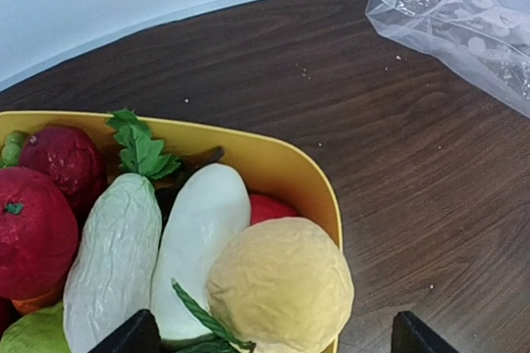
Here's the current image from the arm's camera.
Operator: Assuming the food at column 281, row 292 stays put, should the red fruit at column 18, row 225 be carried down or up in the picture to reach it?
A: up B: down
Robot: B: down
Operator: Taking the food at column 281, row 292 as the fixed target, in which direction, right or left, must the red fruit at column 18, row 225 travel within the frame?
A: left B: right
Robot: B: right
Operator: Would moving the gripper ahead by 0.06 metres carry its fingertips past the red fruit at column 18, row 225?
A: No B: Yes
Robot: B: Yes
Operator: Is advancing the gripper 0.049 metres enough to take its fingertips past the food at column 281, row 292?
A: Yes B: No
Robot: A: Yes
